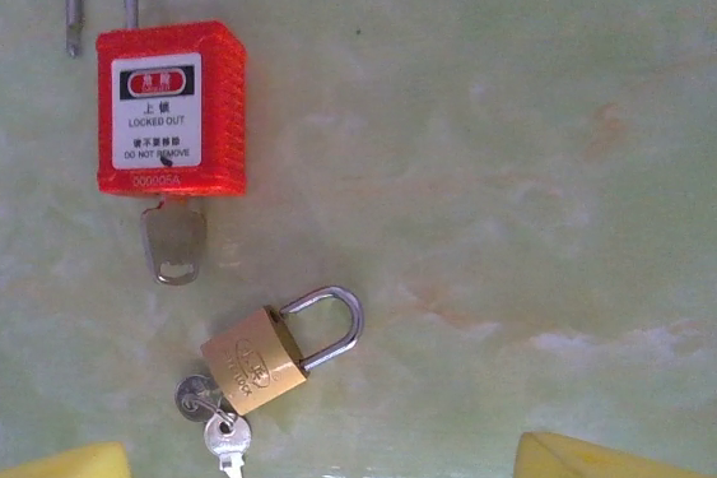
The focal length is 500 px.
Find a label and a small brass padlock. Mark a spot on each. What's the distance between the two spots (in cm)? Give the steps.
Label: pixel (154, 89), depth ≈ 13.6 cm
Small brass padlock: pixel (256, 362), depth ≈ 14.4 cm
Offset across the image ≈ 8.1 cm
Depth offset = 14.4 - 13.6 = 0.8 cm
Straight-line distance = √(offset across the image² + depth offset²) = √(8.1² + 0.8²) = 8.1 cm
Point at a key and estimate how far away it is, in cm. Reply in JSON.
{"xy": [228, 442], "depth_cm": 15.9}
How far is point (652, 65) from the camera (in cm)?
12.7
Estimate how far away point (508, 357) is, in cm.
13.9
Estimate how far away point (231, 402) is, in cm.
14.8
